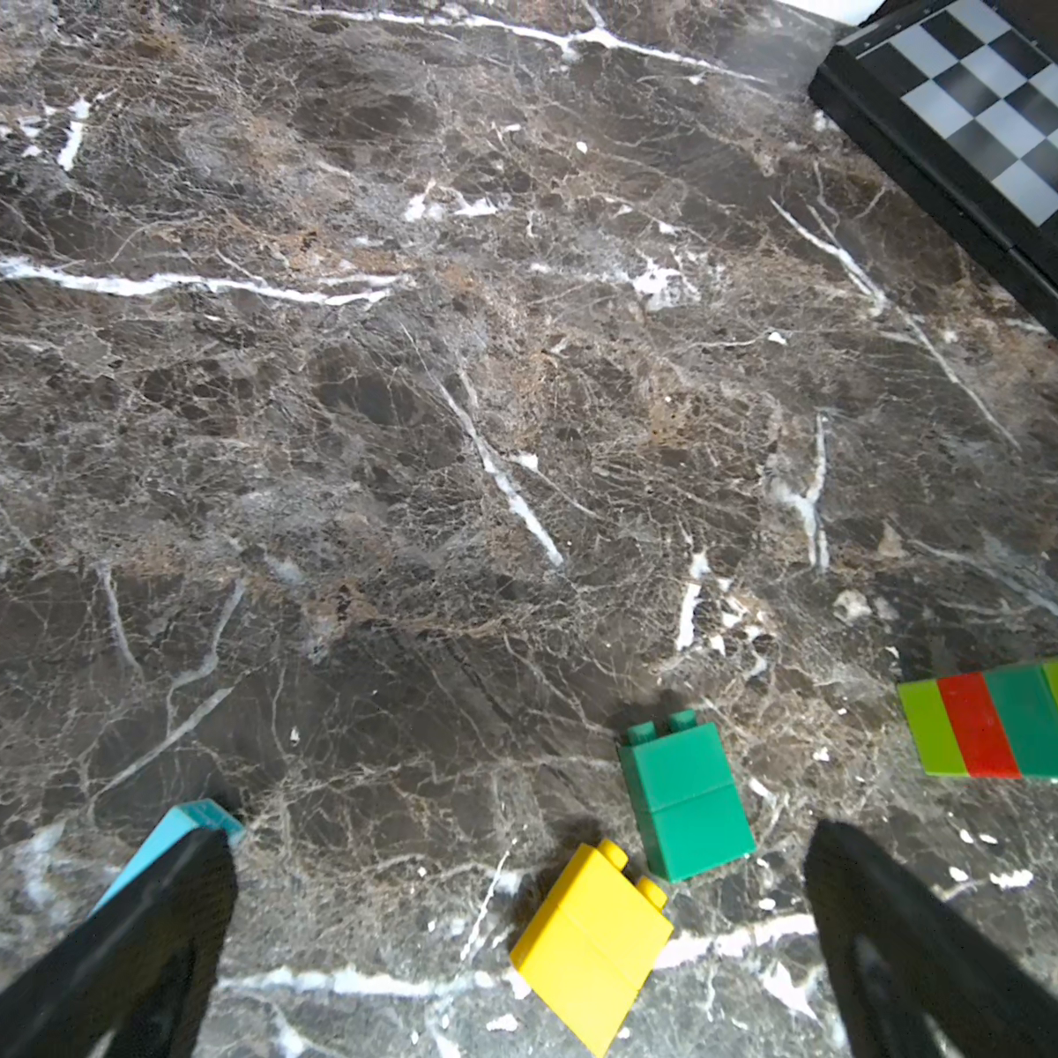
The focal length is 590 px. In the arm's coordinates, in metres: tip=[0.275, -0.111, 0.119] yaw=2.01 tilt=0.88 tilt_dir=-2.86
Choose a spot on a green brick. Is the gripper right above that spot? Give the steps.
Green brick: at (1023, 699)
Where the gripper would land: (449, 813)
Gap right in the picture ~ 0.177 m
Gap up in the picture ~ 0.031 m
Picture right, in the arm's axes = (cos(yaw), sin(yaw)) = (cos(2.01), sin(2.01)) = (-0.425, 0.905)
Picture up, in the arm's axes = (-sin(yaw), cos(yaw)) = (-0.905, -0.425)
Move = gap right * picture right + gap up * picture up = 0.177 * (-0.425, 0.905) + 0.031 * (-0.905, -0.425) = (-0.103, 0.147) m
New position = tip + move = (0.275, -0.111) + (-0.103, 0.147) = (0.172, 0.036) m
Distance to move = sqrt((-0.103)**2 + 0.147**2) = 0.179 m
Lined up (within 0.02 m)? 0.179 >= 0.02, so no
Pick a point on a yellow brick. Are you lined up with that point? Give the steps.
Yellow brick: at (588, 949)
Where the gripper would land: (449, 813)
Gap right in the picture ~ 0.041 m
Gap up in the picture ~ -0.033 m
Picture right, in the arm's axes = (cos(yaw), sin(yaw)) = (cos(2.01), sin(2.01)) = (-0.425, 0.905)
Picture up, in the arm's axes = (-sin(yaw), cos(yaw)) = (-0.905, -0.425)
Move = gap right * picture right + gap up * picture up = 0.041 * (-0.425, 0.905) + (-0.033) * (-0.905, -0.425) = (0.012, 0.051) m
New position = tip + move = (0.275, -0.111) + (0.012, 0.051) = (0.287, -0.060) m
Distance to move = sqrt(0.012**2 + 0.051**2) = 0.052 m
Lined up (within 0.02 m)? 0.052 >= 0.02, so no
